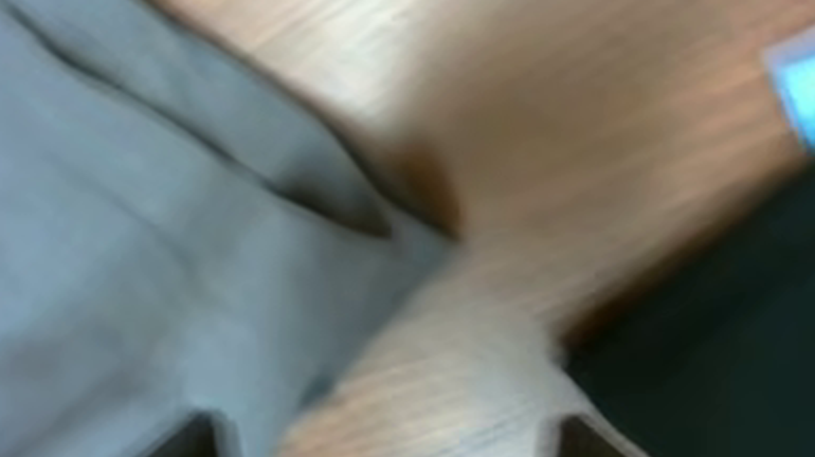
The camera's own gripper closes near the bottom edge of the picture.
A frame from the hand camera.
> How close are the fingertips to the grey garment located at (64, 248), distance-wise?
0.158 meters
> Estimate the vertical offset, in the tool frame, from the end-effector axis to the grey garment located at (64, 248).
down by 0.033 meters
